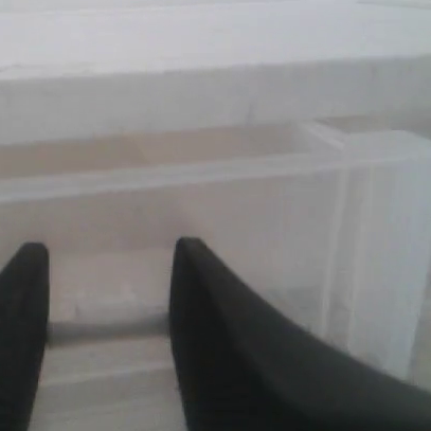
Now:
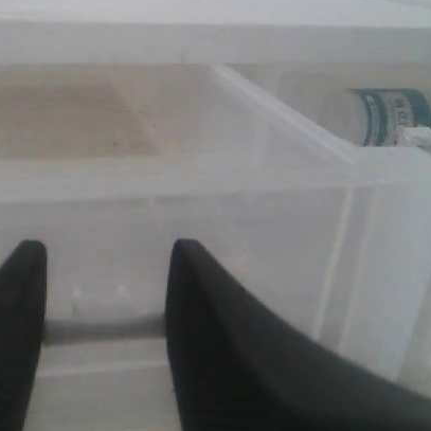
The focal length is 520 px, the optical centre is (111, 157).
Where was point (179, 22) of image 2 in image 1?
[249, 68]
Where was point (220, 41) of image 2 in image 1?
[309, 91]
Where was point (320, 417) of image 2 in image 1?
on the gripper
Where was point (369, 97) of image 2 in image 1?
out of view
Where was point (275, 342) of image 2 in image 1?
on the gripper
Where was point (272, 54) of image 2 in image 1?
[382, 104]
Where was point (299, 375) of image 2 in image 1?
on the gripper
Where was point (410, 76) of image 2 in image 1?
out of view
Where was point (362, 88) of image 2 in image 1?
out of view
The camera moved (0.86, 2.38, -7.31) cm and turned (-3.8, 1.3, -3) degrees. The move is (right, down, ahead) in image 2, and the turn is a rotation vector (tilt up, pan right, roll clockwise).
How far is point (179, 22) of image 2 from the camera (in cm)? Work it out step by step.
In image 1: (249, 68)
Lens distortion: small
Without the rotation = (249, 68) rotated by (3.8, -1.3, 3) degrees = (244, 40)
Disparity in x = 244 - 179 = 65 px
Pixels from centre = 244 - 111 = 133 px
Depth = (focal length * move right - pixels from centre * move ahead) / disparity = (520 * 0.86 - 133 * (-7.31)) / 65 = (447.2 - (-972.23)) / 65 = 1419.43 / 65 = 21.8 cm
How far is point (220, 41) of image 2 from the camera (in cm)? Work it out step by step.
In image 1: (309, 91)
Lens distortion: small
Without the rotation = (309, 91) rotated by (3.8, -1.3, 3) degrees = (302, 67)
Disparity in x = 302 - 220 = 82 px
Pixels from centre = 302 - 111 = 191 px
Depth = (focal length * move right - pixels from centre * move ahead) / disparity = (520 * 0.86 - 191 * (-7.31)) / 82 = (447.2 - (-1396.21)) / 82 = 1843.41 / 82 = 22.5 cm
